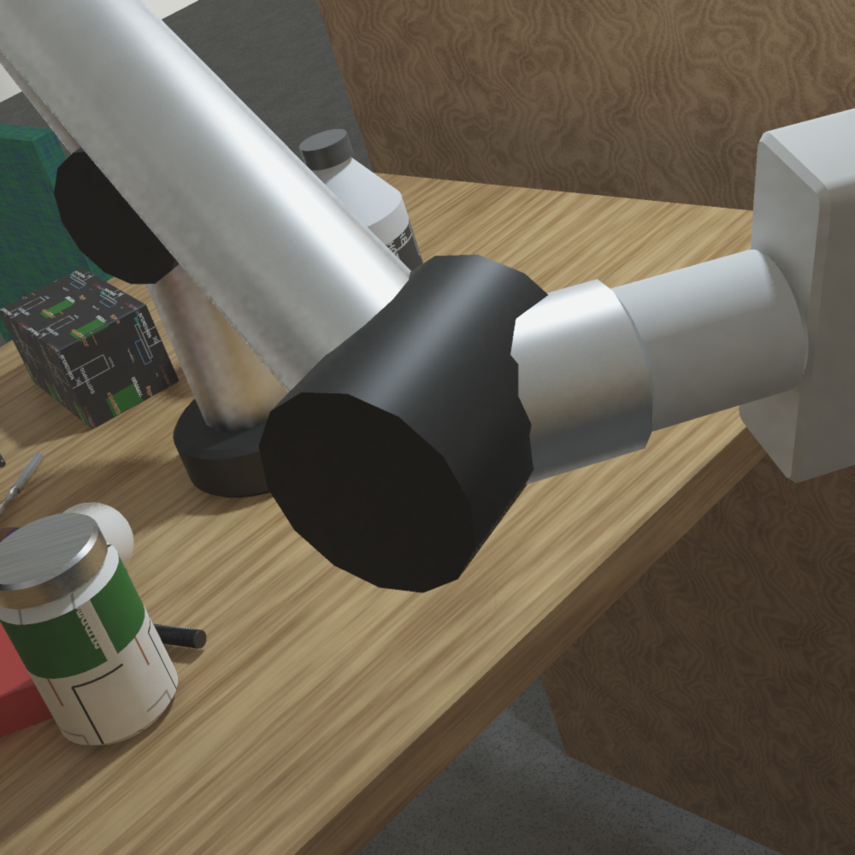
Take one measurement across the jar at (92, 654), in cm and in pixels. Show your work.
Actual span ≈ 11.4 cm
Opposite edges: (27, 524), (133, 736)
Span in pixels = √((133 − 27)² + (736 − 524)²) = 237 px
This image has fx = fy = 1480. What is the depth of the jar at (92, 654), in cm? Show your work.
Distance = focal length × actual span ÷ span in pixels = 1480 × 11.4 ÷ 237 = 71.2 cm
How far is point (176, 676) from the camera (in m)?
0.738
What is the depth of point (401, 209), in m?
0.904
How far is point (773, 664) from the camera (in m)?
1.437
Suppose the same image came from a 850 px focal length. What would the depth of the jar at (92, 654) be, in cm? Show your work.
Distance = focal length × actual span ÷ span in pixels = 850 × 11.4 ÷ 237 = 40.9 cm
